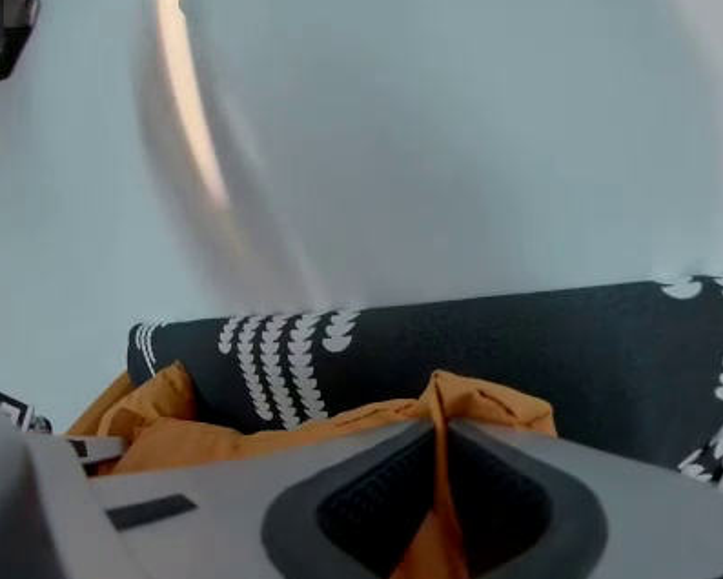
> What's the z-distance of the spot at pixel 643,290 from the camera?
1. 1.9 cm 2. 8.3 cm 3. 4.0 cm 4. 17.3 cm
4
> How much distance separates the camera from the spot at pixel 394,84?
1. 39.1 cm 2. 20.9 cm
2
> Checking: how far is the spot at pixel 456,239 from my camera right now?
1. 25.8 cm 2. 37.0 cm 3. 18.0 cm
1
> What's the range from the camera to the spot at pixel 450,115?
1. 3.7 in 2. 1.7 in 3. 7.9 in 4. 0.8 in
3
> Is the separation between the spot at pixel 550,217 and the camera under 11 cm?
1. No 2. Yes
1
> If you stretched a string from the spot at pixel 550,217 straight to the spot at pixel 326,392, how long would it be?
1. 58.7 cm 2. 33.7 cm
2
